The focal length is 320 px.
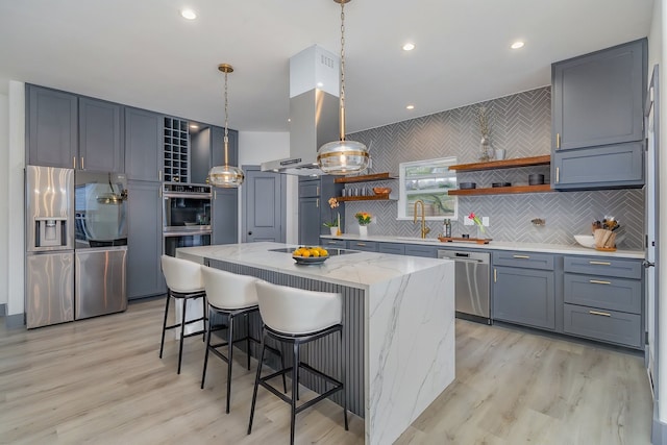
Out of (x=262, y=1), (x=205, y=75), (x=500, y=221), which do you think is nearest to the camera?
(x=262, y=1)

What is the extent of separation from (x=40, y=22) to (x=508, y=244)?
4931mm

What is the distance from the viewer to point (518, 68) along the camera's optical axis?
333 centimetres

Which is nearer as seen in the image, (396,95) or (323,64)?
(323,64)

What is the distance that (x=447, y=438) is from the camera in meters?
1.84

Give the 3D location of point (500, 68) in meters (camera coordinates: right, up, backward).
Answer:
(1.72, 1.59, -3.33)

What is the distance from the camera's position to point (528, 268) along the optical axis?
3381mm

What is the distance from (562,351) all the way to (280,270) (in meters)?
2.74

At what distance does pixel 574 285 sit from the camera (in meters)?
3.11

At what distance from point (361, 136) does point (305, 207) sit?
5.37ft

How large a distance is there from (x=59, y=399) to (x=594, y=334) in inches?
174

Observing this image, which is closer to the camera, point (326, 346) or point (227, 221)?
point (326, 346)

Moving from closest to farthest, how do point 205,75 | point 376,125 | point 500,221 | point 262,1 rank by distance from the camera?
point 262,1, point 205,75, point 500,221, point 376,125

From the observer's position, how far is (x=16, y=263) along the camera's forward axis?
12.2ft

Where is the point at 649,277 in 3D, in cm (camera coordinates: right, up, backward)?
(242, -42, -247)

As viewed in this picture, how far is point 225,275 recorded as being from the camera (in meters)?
2.21

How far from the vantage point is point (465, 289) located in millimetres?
3826

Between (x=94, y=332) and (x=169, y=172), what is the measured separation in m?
2.48

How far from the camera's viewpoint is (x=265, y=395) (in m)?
2.31

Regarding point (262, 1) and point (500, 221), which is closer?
point (262, 1)

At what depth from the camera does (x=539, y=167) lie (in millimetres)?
3885

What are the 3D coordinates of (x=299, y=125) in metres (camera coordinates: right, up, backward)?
(-0.33, 0.94, -3.13)

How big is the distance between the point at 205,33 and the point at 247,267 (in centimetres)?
201
